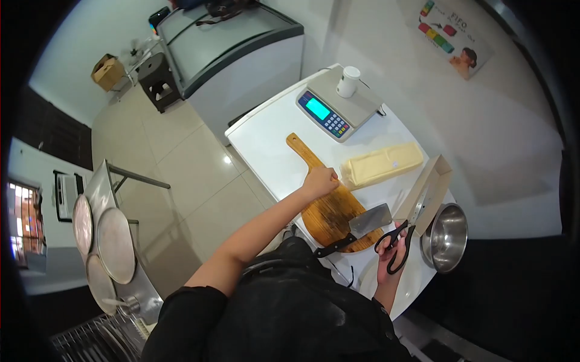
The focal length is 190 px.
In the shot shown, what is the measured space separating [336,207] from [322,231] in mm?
78

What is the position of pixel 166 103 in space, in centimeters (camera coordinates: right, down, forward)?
(-126.5, -88.9, 138.8)

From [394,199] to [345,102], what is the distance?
356mm

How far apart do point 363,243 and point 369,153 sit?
0.857ft

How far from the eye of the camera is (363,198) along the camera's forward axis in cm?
56.0

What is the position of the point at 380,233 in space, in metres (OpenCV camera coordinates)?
(0.269, 0.127, 0.511)

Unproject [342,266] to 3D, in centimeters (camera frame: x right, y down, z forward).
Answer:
(15.2, 22.4, 51.2)

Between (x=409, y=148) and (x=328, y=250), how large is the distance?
0.409 meters

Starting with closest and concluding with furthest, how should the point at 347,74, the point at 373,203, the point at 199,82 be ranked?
the point at 347,74 → the point at 373,203 → the point at 199,82

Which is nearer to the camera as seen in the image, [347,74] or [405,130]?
[347,74]

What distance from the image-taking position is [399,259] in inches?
11.76

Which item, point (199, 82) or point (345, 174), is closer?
point (345, 174)

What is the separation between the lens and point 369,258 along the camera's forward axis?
0.501m

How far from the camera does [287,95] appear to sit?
579mm

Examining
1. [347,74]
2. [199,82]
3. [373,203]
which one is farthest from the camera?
[199,82]

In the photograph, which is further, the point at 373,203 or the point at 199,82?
the point at 199,82

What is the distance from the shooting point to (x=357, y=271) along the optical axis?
509mm

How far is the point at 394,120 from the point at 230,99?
73.4 centimetres

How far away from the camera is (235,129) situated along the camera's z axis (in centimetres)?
57.0

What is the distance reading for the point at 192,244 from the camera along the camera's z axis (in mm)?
1254

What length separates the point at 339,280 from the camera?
50.1 centimetres

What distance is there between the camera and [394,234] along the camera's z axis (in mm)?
341

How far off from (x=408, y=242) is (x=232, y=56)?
2.966 feet
